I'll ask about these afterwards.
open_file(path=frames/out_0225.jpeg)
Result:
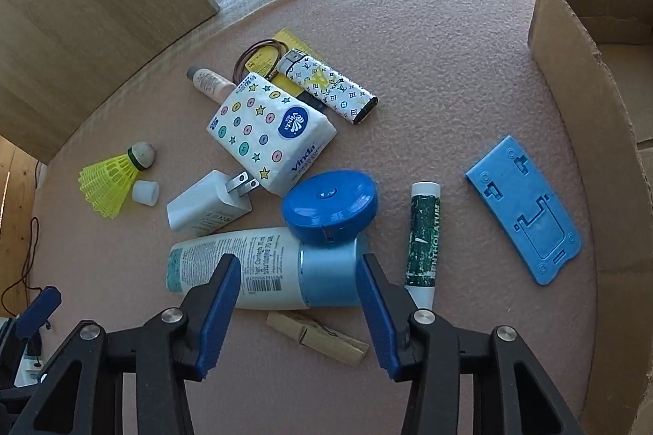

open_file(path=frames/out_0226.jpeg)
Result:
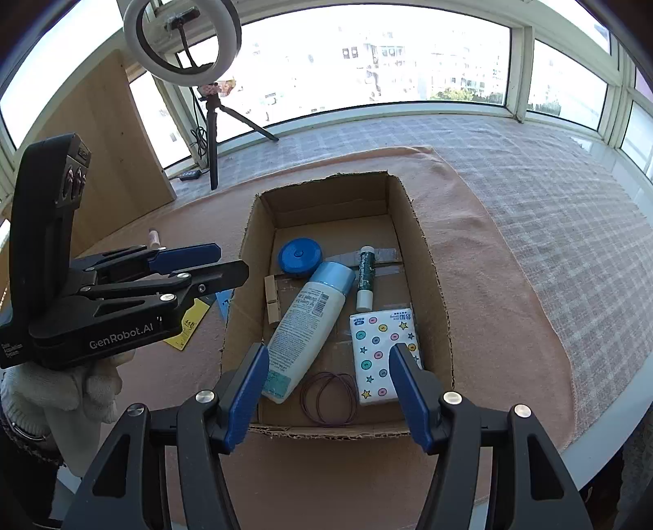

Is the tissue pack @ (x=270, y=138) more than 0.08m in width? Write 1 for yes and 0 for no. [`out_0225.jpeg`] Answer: 0
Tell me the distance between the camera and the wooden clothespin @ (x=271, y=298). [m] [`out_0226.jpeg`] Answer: 0.247
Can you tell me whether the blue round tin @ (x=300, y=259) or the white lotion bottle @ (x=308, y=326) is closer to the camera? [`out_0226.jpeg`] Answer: white lotion bottle
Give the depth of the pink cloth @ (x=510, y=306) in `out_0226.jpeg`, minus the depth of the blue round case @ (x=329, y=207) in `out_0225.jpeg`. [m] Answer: 0.081
